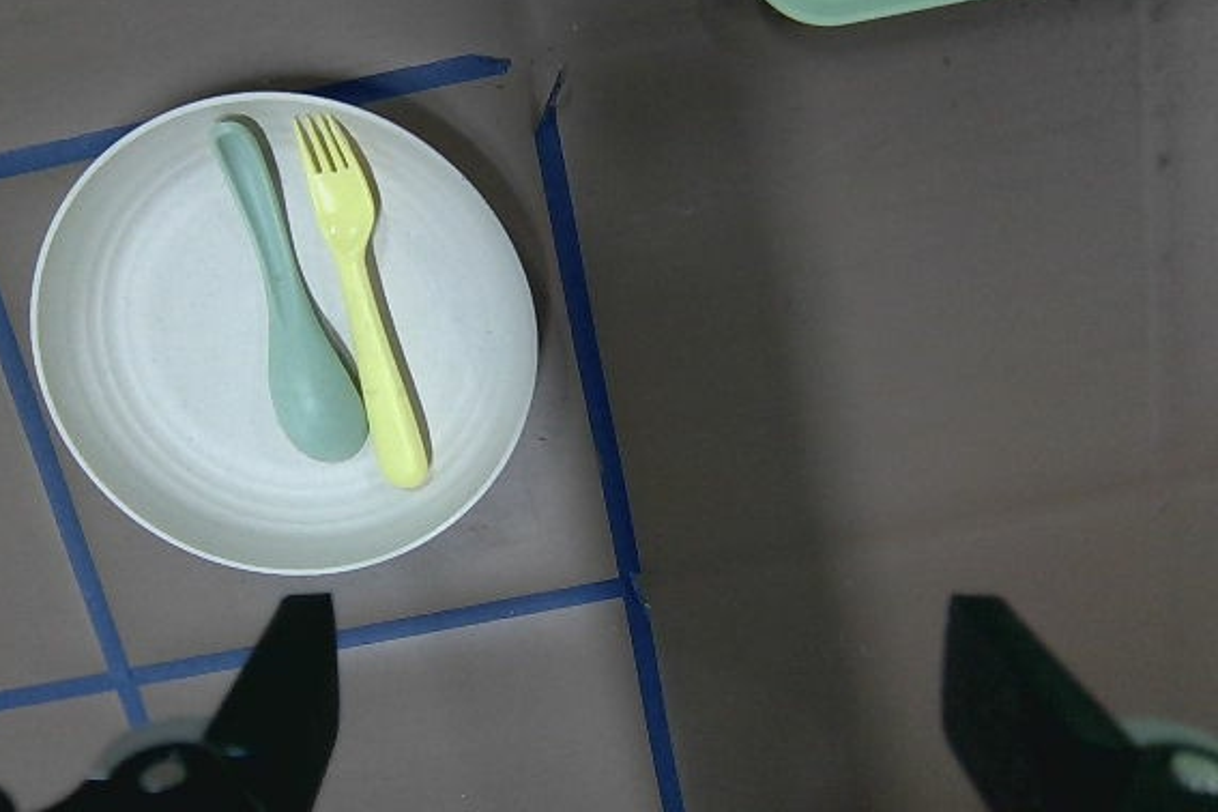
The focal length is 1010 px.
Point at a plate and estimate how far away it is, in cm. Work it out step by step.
Pixel: (147, 312)
Edge pixels: (54, 218), (511, 447)
Size in pixels = √((511 - 54)² + (447 - 218)²) = 511 px
Real size ≈ 20.0 cm
Depth = focal length × real size / size in pixels = 1010 × 20.0 / 511 = 39.5 cm
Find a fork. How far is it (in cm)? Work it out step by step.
Pixel: (342, 198)
Edge pixels: (321, 114), (414, 487)
Size in pixels = √((414 - 321)² + (487 - 114)²) = 384 px
Real size ≈ 16.1 cm
Depth = focal length × real size / size in pixels = 1010 × 16.1 / 384 = 42.3 cm
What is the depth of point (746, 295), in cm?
42.4
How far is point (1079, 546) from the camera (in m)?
0.459
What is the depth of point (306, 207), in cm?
40.6
